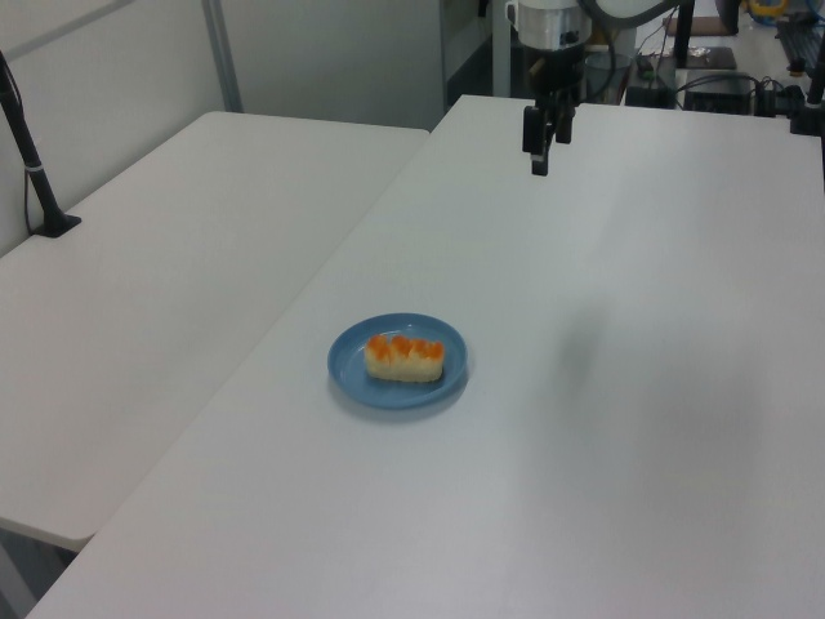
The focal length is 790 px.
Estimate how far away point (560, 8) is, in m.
0.92
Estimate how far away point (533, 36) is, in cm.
94.2
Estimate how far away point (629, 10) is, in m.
0.81
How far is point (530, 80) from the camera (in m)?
0.99
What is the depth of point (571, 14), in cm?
91.5
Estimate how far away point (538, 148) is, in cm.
99.7
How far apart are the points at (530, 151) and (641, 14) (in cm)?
23.5
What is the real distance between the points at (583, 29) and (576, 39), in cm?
1.4
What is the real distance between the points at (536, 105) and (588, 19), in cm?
11.5
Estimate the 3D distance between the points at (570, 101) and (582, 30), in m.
0.11
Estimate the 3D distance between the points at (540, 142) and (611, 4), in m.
0.22
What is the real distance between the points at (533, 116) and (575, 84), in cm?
6.8
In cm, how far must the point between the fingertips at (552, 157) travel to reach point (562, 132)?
4.6
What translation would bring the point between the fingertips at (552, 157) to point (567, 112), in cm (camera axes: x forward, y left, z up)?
-1.4, -1.8, 5.9
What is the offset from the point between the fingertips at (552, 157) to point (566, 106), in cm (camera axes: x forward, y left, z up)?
-2.1, -1.5, 6.5
